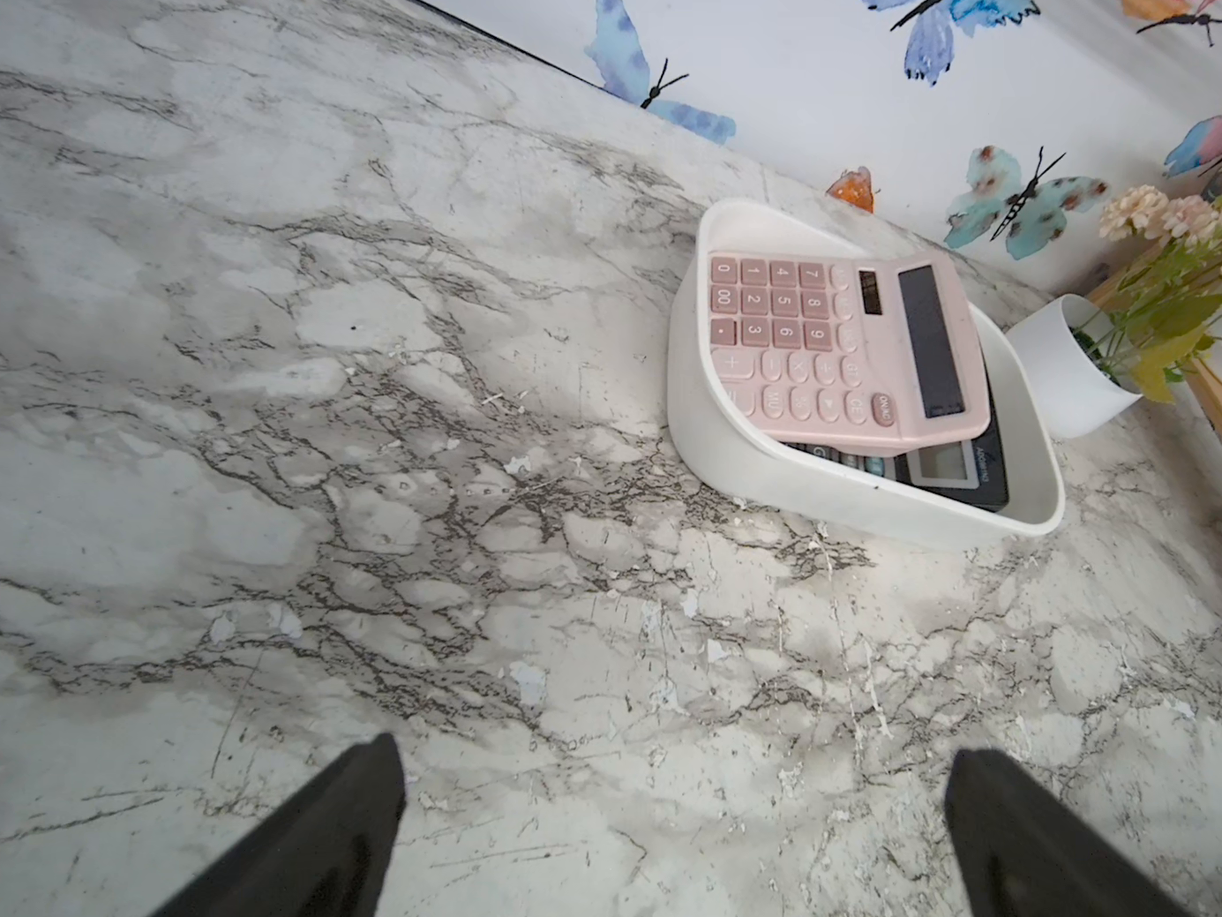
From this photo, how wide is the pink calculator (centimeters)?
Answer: 12.8cm
